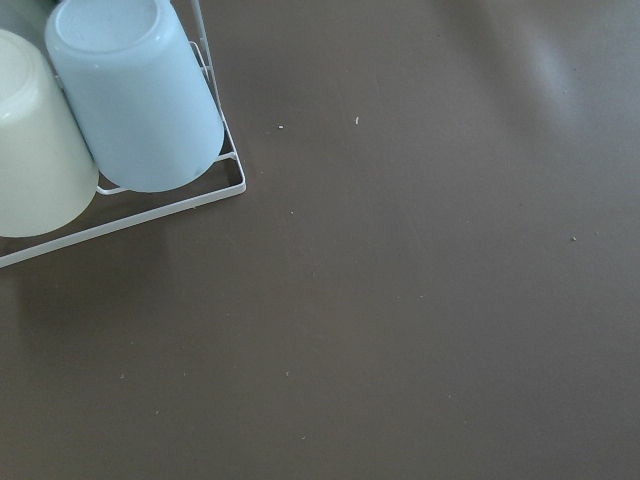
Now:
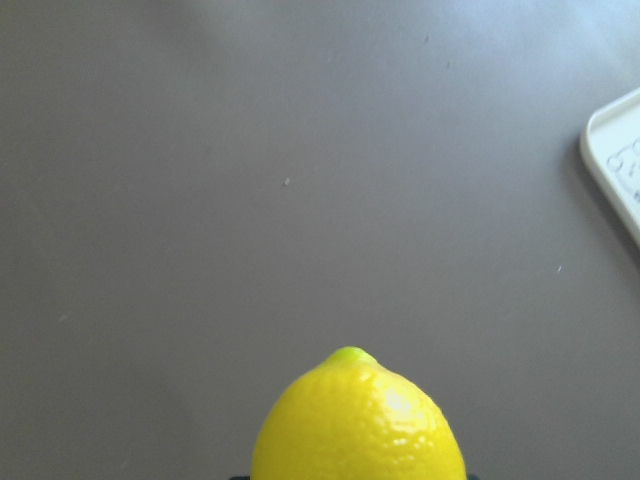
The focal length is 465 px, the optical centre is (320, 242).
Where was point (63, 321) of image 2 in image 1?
[435, 287]
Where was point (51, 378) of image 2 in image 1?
[426, 321]
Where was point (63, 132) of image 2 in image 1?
[444, 162]
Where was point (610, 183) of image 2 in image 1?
out of view
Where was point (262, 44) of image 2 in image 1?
[583, 110]
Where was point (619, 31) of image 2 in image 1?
out of view
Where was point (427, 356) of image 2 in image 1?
out of view
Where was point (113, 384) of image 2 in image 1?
[460, 335]
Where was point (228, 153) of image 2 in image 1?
[548, 193]
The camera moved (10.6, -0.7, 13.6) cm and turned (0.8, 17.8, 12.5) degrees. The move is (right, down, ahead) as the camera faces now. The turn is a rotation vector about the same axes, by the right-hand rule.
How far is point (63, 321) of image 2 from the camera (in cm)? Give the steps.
Same point in image 1: (435, 287)
Lens distortion: small
With the camera's turn undone = (435, 287) rotated by (-0.8, -17.8, -12.5) degrees = (297, 282)
Parallax in x = 297 - 63 = 234 px
Pixels from centre = 297 - 320 = -23 px
Depth = (focal length × move right - pixels from centre × move ahead) / parallax = (465 × 10.6 - (-23) × 13.6) / 234 = (4929 - (-312.8)) / 234 = 5241.8 / 234 = 22.4 cm
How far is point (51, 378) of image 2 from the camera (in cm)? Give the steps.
Same point in image 1: (426, 321)
Lens distortion: small
With the camera's turn undone = (426, 321) rotated by (-0.8, -17.8, -12.5) degrees = (296, 317)
Parallax in x = 296 - 51 = 245 px
Pixels from centre = 296 - 320 = -24 px
Depth = (focal length × move right - pixels from centre × move ahead) / parallax = (465 × 10.6 - (-24) × 13.6) / 245 = (4929 - (-326.4)) / 245 = 5255.4 / 245 = 21.5 cm
